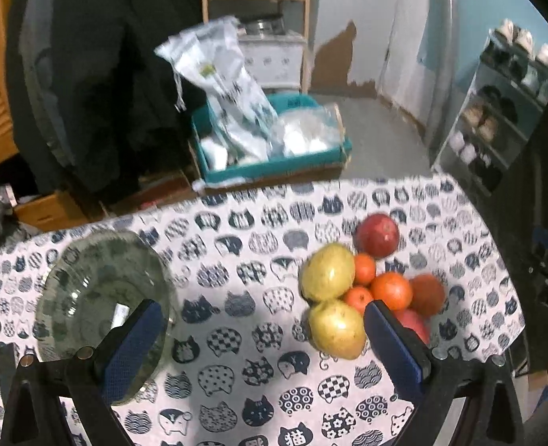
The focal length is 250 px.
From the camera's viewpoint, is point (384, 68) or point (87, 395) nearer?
point (87, 395)

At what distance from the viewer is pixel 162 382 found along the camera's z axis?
22.7cm

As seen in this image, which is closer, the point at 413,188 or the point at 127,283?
the point at 127,283

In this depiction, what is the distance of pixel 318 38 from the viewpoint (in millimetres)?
1209

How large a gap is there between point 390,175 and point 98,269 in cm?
117.0

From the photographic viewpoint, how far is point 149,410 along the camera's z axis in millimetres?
203

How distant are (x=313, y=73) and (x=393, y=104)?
0.656 meters

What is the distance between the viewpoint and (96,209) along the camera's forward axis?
0.731m

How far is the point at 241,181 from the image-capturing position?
49.2 cm

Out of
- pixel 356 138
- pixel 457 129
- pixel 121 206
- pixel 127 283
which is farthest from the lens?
pixel 356 138

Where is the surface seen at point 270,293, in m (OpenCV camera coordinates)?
(-0.004, 0.092, 0.310)

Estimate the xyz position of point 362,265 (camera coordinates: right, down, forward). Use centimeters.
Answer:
(12.1, 5.6, 31.4)

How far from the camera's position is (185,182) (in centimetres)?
70.2

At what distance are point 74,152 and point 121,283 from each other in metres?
0.327

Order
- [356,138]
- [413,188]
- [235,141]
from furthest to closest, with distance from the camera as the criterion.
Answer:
[356,138] > [235,141] > [413,188]

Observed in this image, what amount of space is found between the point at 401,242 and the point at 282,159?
284mm

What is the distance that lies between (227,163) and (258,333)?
38.7 cm

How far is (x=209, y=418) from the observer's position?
196 millimetres

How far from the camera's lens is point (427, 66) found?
1.145 metres

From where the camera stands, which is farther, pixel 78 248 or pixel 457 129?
pixel 457 129

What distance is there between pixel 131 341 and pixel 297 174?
50.5 centimetres

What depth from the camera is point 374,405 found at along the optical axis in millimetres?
216

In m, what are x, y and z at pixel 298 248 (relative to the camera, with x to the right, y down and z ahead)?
(0.036, 0.037, 0.359)
